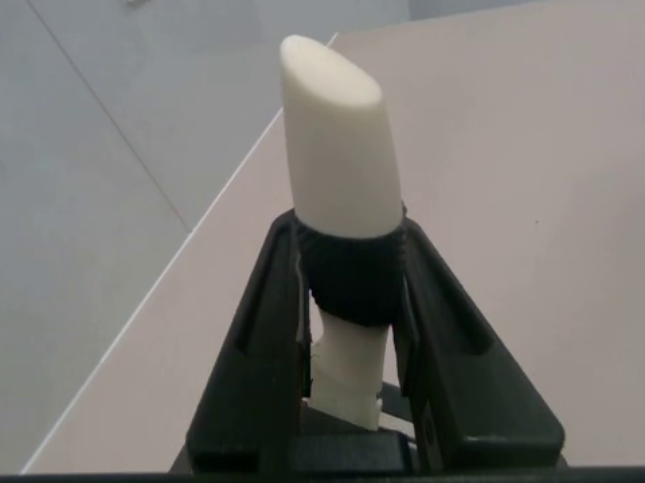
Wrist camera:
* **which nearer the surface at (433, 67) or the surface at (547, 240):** The surface at (547, 240)
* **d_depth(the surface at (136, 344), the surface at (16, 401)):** 85 millimeters
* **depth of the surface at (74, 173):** 440 millimeters
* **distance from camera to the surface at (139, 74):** 501 millimeters
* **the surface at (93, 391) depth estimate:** 449 millimeters
